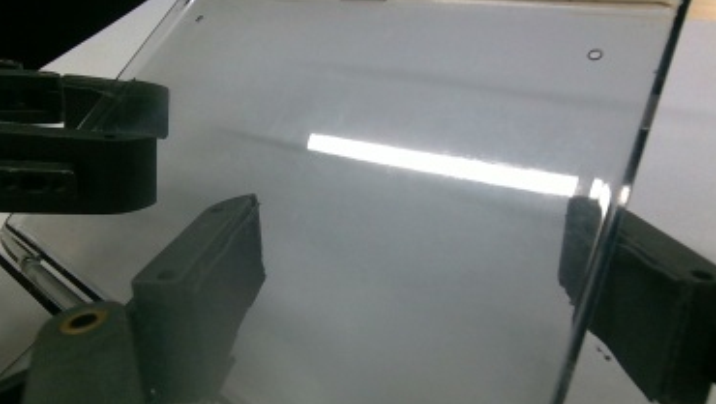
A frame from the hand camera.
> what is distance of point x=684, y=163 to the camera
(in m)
0.148
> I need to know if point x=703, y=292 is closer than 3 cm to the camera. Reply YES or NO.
NO
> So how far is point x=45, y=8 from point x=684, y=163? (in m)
0.872
